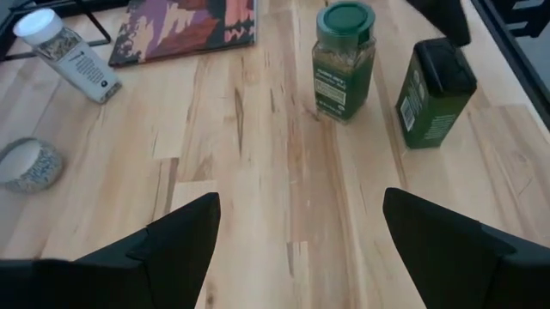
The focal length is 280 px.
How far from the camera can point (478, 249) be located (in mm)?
63

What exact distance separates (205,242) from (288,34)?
1.130 ft

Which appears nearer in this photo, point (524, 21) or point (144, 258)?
point (144, 258)

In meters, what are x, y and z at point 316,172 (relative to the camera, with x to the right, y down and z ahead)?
(0.038, 0.015, 0.271)

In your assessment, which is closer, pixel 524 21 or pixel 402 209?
pixel 402 209

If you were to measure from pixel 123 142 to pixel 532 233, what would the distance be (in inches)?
16.00

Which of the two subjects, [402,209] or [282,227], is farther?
[282,227]

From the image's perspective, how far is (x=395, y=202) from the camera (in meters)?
0.099

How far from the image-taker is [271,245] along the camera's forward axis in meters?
0.244

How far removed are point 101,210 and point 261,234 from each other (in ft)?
0.572

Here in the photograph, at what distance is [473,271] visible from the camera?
6.5cm

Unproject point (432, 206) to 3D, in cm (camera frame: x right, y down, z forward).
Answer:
(5.1, 1.6, 9.0)

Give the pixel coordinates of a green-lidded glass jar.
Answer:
(345,58)

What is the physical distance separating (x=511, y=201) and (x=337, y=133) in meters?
0.158

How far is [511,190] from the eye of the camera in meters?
0.233

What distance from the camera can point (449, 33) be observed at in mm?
174

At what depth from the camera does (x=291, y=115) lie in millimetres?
309

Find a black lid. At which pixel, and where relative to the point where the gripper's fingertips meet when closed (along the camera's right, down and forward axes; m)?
[434, 88], offset (0.105, -0.069, 0.093)

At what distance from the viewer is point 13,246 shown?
0.932 feet
